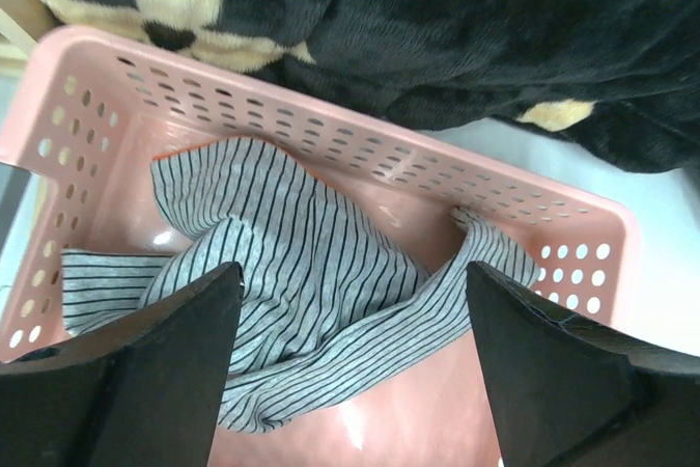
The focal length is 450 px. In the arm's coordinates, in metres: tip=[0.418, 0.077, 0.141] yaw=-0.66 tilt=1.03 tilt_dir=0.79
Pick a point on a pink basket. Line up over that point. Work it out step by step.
Pink basket: at (356, 146)
Where the gripper would land: (325, 272)
Error right in the image ≈ 0.016 m
Error up in the image ≈ 0.064 m
Image right, in the arm's axes = (cos(yaw), sin(yaw)) = (cos(-0.66), sin(-0.66)) = (0.790, -0.613)
Image up, in the arm's axes = (-sin(yaw), cos(yaw)) = (0.613, 0.790)
Move = error right × image right + error up × image up = 0.016 × (0.790, -0.613) + 0.064 × (0.613, 0.790) = (0.052, 0.041) m
New position = tip + move = (0.418, 0.077) + (0.052, 0.041) = (0.470, 0.118) m
Distance to move = √(0.052² + 0.041²) = 0.066 m
Lined up before moving (within 0.02 m)? 0.066 ≥ 0.02, so no
